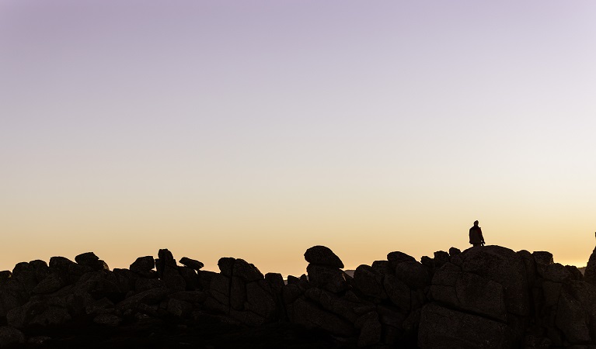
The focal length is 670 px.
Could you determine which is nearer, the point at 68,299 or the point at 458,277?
the point at 458,277

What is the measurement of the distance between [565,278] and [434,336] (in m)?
12.8

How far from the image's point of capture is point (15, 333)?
6234cm

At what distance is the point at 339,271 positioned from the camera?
231 feet

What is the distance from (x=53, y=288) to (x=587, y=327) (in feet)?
188

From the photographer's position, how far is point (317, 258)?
70.8m

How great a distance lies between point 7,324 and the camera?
72.1m

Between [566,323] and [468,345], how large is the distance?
868 cm

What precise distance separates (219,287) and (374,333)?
2069 centimetres

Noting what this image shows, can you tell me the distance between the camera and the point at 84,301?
7281cm

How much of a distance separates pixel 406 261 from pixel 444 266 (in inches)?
330

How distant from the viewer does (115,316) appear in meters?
68.3

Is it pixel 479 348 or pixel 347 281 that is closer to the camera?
pixel 479 348

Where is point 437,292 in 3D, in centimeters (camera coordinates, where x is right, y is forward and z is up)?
(1201, 5788, -1024)

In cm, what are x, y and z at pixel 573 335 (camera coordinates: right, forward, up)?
(2258, 5484, -1320)

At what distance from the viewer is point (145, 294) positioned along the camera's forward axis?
239ft

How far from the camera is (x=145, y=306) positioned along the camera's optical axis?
69625 mm

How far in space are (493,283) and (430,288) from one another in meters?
5.60

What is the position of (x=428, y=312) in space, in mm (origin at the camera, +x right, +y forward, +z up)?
(11129, 57125, -11825)

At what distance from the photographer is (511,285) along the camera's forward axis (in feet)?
185

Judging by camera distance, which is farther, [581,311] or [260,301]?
[260,301]
